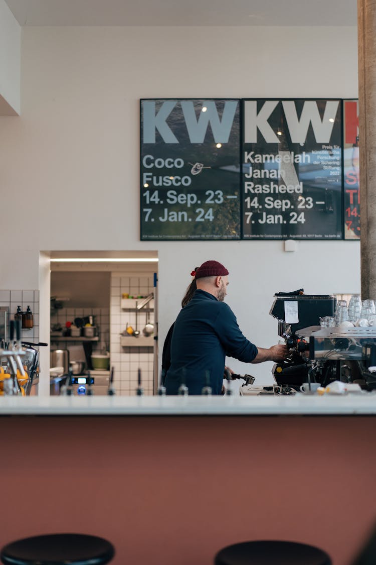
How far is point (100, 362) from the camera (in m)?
8.516
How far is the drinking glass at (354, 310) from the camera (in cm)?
347.1
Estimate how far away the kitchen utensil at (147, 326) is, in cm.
818.0
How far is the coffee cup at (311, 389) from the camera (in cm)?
316.8
